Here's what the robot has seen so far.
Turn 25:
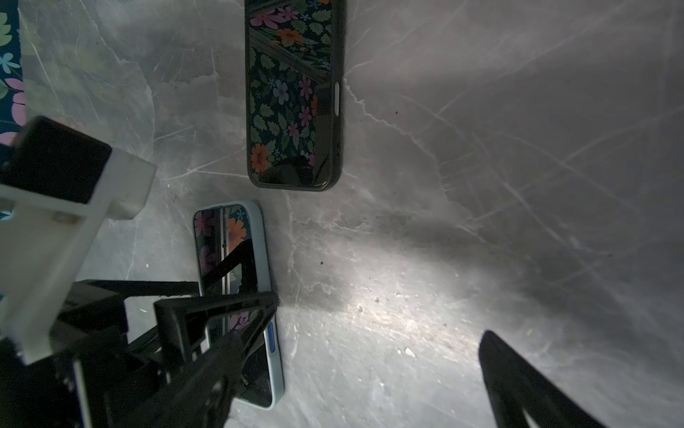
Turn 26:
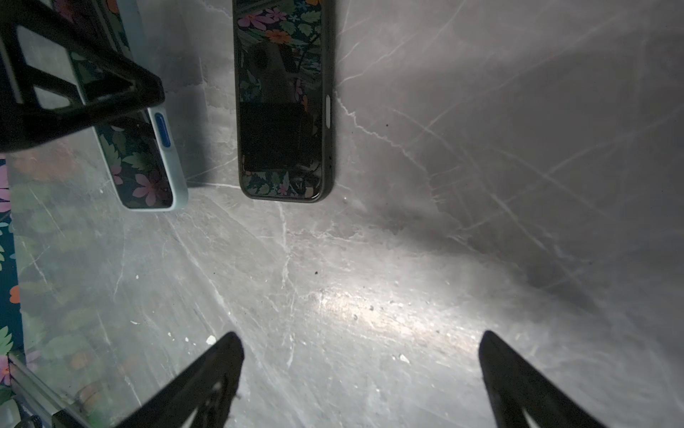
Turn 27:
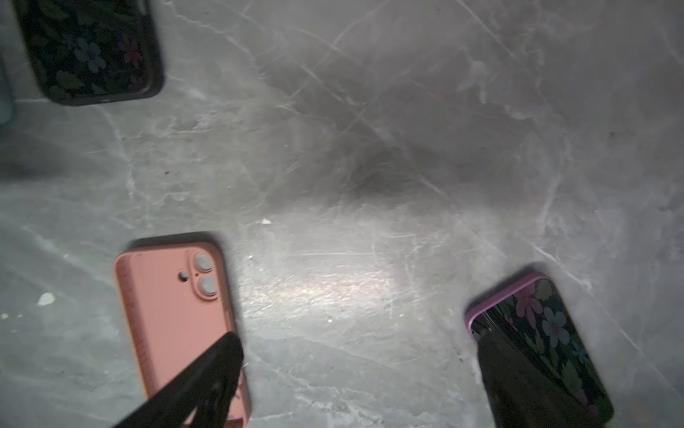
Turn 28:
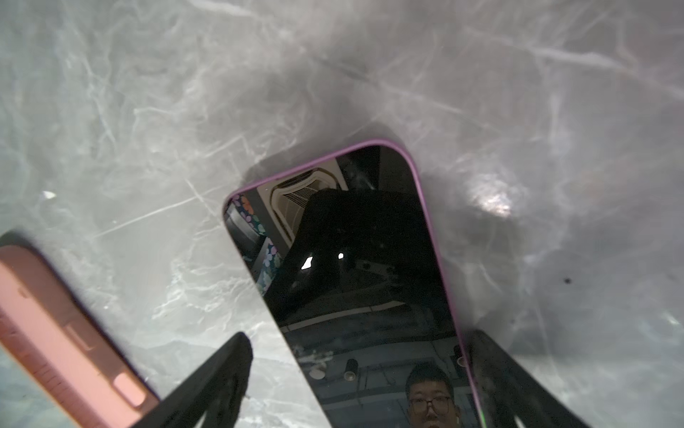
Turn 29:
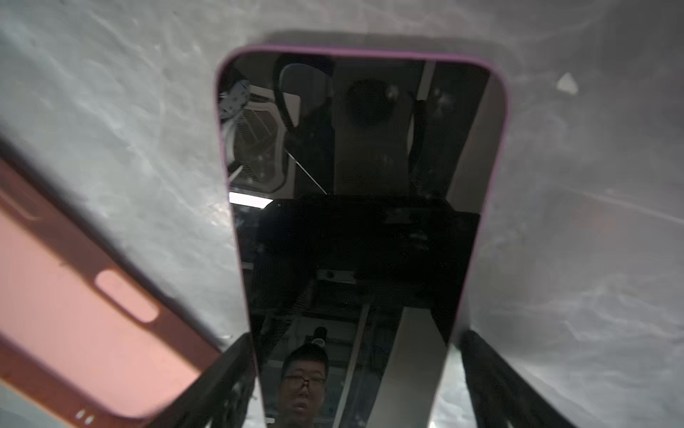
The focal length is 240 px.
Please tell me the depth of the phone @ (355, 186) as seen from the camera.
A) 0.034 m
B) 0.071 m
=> B
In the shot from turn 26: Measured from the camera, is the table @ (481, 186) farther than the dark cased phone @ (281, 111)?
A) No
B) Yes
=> A
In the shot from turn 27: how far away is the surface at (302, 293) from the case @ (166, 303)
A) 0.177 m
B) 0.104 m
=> B
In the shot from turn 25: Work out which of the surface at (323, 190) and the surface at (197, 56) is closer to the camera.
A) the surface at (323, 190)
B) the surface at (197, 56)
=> A
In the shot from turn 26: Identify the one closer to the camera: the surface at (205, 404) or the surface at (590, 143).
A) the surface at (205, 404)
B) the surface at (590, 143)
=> A
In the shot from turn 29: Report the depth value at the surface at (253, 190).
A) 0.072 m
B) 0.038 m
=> A
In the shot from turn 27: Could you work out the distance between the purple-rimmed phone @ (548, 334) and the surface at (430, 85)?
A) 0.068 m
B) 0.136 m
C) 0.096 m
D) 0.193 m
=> D
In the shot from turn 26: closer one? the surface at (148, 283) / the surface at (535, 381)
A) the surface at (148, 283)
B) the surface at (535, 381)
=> B
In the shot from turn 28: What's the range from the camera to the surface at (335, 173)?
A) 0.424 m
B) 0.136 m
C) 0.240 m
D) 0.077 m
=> D
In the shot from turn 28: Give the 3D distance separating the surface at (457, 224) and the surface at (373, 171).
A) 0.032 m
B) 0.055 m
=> A
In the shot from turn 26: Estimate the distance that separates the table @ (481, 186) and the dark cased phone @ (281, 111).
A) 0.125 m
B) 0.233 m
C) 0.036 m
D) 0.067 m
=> A
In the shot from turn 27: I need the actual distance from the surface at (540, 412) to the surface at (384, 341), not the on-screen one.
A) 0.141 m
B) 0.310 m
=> A
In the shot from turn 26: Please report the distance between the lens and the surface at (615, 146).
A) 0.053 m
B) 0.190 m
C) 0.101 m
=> C
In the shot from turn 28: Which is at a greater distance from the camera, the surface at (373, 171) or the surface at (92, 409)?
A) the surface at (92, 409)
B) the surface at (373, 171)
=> A
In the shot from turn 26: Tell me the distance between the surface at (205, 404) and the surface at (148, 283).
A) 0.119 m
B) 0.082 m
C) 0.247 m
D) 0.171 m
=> C
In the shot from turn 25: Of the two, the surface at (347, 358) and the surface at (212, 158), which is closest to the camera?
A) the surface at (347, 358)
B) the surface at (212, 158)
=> A
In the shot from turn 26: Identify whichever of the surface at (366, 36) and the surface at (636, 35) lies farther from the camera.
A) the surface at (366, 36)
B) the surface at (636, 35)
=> A
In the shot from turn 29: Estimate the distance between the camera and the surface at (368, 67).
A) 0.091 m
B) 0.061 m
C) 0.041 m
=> B
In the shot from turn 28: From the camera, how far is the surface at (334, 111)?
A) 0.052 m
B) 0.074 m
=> B
